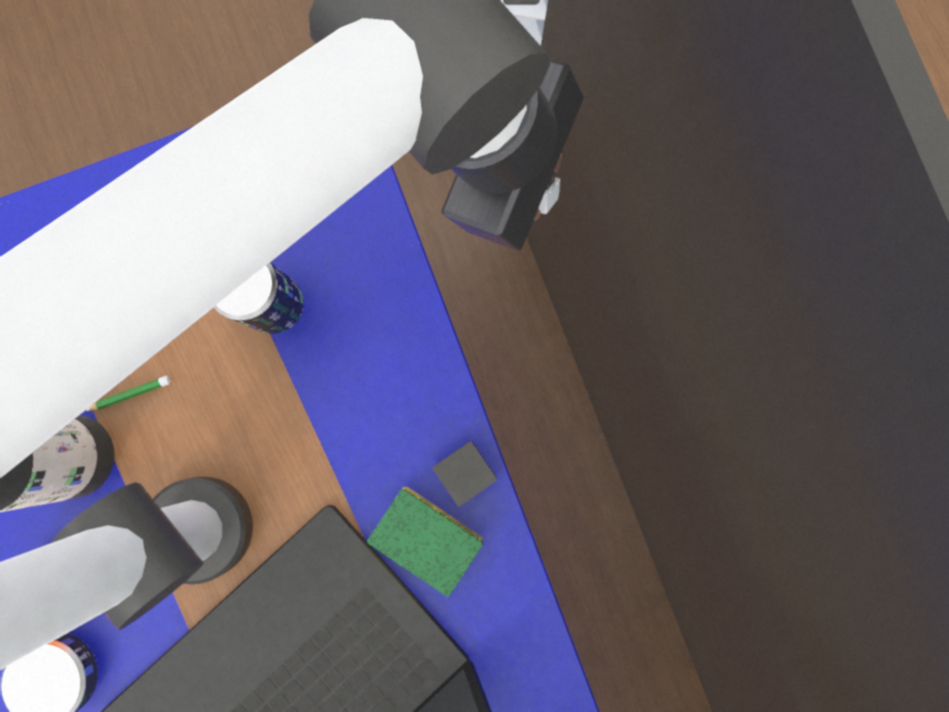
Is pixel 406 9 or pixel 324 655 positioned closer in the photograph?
pixel 406 9

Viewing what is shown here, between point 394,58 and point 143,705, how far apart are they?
73.7 cm

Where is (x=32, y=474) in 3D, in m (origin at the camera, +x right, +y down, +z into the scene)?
(-0.383, 0.102, 0.696)

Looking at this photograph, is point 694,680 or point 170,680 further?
point 694,680

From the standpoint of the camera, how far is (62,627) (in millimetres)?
533

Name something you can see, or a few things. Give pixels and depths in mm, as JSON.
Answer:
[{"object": "sponge", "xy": [425, 540], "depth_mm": 804}]

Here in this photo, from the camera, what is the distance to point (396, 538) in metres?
0.805

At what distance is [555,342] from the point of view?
69.81 inches

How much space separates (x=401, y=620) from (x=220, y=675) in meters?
0.193

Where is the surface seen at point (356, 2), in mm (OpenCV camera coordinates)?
(-53, -159, 361)

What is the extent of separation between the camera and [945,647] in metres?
0.553

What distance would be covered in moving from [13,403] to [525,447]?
1514mm

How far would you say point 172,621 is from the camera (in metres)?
0.836

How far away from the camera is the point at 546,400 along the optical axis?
1763mm

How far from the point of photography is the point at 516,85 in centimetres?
38.5

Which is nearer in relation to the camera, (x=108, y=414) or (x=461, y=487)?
(x=461, y=487)

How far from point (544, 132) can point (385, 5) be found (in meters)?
0.144

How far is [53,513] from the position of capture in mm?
846
